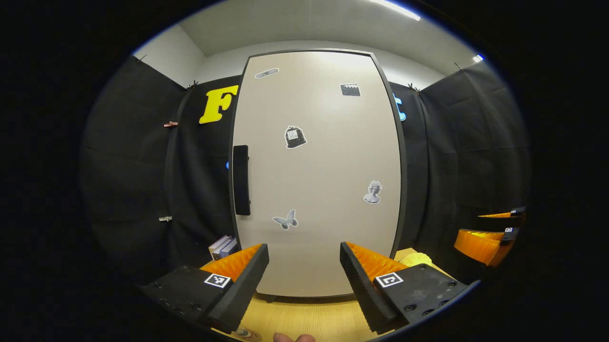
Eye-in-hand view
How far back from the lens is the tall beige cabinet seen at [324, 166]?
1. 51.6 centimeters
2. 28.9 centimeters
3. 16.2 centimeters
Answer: 2
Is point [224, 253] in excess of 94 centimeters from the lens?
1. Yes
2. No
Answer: 2
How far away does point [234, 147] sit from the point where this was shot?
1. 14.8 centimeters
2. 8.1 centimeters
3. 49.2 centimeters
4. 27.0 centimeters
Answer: 4
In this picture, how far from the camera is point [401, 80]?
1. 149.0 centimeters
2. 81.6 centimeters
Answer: 2
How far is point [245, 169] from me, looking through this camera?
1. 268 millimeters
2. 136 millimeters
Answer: 1
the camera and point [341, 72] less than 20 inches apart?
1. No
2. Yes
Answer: 2
